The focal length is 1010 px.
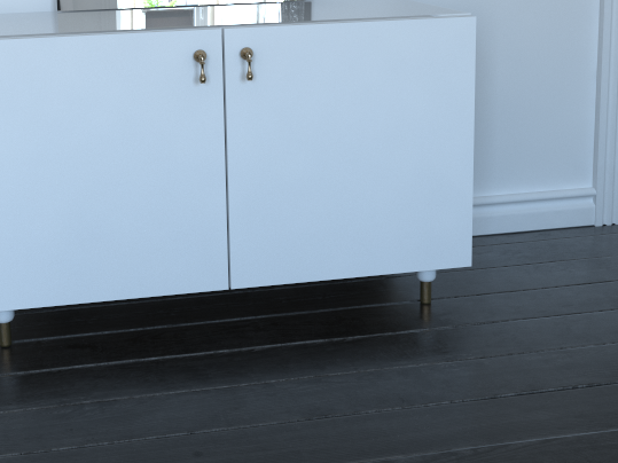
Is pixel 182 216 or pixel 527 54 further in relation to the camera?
pixel 527 54

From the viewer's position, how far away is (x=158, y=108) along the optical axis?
2.21 m

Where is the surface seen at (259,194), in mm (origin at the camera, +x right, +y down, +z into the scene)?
(-114, -86, 2334)

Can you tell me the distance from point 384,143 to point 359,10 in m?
4.09

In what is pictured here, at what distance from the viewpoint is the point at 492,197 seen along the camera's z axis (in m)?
3.11

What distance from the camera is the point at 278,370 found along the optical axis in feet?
7.42

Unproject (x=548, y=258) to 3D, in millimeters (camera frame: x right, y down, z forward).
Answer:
(669, 69, 2949)

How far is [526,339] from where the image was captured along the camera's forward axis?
242 centimetres

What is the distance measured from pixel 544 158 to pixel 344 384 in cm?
126

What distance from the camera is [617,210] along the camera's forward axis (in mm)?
3229

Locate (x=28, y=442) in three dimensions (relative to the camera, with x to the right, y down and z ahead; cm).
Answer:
(-54, 40, 196)

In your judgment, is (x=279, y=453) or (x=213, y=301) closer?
(x=279, y=453)

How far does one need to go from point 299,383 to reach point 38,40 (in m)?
0.92

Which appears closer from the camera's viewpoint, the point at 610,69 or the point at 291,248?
the point at 291,248

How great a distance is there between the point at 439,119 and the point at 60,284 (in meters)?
0.96

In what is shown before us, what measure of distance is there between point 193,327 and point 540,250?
43.3 inches

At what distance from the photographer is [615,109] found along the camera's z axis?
312 cm

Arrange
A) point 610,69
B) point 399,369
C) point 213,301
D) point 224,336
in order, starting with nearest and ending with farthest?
point 399,369
point 224,336
point 213,301
point 610,69

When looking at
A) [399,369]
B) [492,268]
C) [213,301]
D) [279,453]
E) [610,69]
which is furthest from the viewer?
[610,69]

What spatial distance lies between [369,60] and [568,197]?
1.12 meters

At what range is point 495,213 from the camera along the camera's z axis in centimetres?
313

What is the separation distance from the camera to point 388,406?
211 cm

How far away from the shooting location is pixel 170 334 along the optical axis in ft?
8.01
